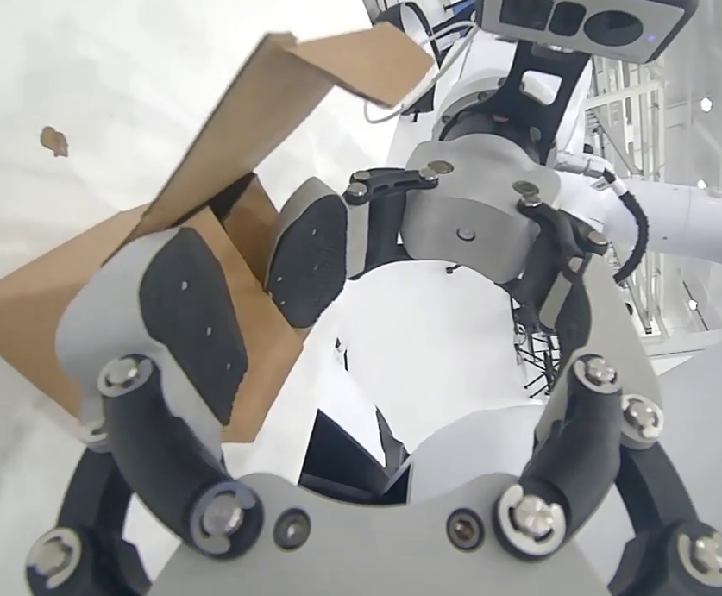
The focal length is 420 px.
How far would I have to move to get from the surface at (191, 254) to the small brown scrap at (53, 141) in a straight line? [centimeters] Just the number.
Answer:
13.0
Tell me the distance from the camera to the small brown scrap at (53, 141). [centimeters] Just the number.
Answer:
17.4
Tell me the distance from the viewpoint to the surface at (144, 358). [centimeters] Just the number.
Answer:
7.9
Not the pixel distance, the real one: how far is the surface at (430, 353) from the surface at (275, 171)? [centimeters] Just the number.
Answer:
235.7
How far does the camera sit from the surface at (575, 422)? [centimeters] Just the number.
Answer:
7.4
Could you estimate how far the surface at (191, 254) is from the camera? [centimeters] Just the number.
Answer:
10.4
